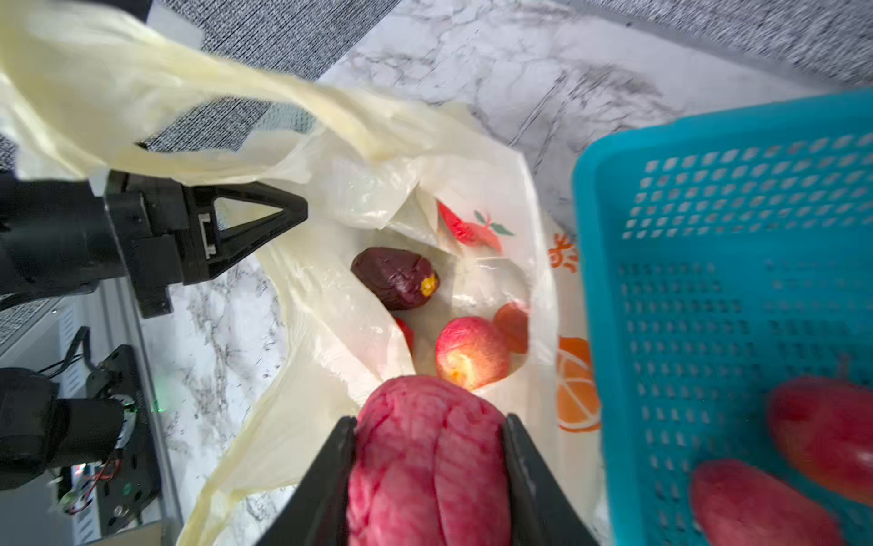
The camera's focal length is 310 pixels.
> In this shot, which object is farther from the gripper's fingertips, the wrinkled red fruit at pixel x=428, y=482 or the wrinkled dark purple fruit at pixel x=398, y=275?
the wrinkled dark purple fruit
> Determine whether the smooth red fruit at pixel x=750, y=510 must be displaced right or left in the image frame to align with the gripper.
left
> Which is true of the wrinkled red fruit at pixel x=428, y=482 compared with the smooth red fruit at pixel x=750, y=510: it is farther from the camera, or it is closer to the camera?
closer
> Should the gripper move up or down in the image if it needs to get away from the smooth red fruit at pixel x=750, y=510?
up
